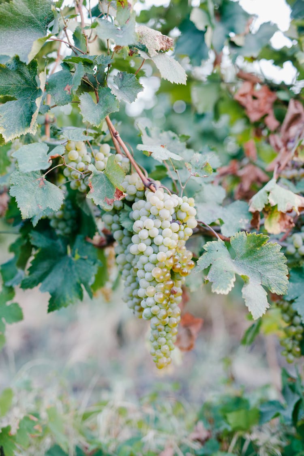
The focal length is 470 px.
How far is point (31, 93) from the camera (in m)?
0.56
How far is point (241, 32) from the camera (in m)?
0.81
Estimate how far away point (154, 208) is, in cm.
54.2
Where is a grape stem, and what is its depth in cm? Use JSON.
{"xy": [130, 156], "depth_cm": 55.4}
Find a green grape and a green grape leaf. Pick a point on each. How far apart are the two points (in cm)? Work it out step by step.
Green grape: at (153, 258), depth ≈ 53.9 cm
Green grape leaf: at (248, 266), depth ≈ 55.0 cm
Gap across the image ≈ 11.2 cm
Depth gap = 55.0 − 53.9 = 1.1 cm
Distance = √(gap across the image² + depth gap²) = √(11.2² + 1.1²) = 11.3 cm
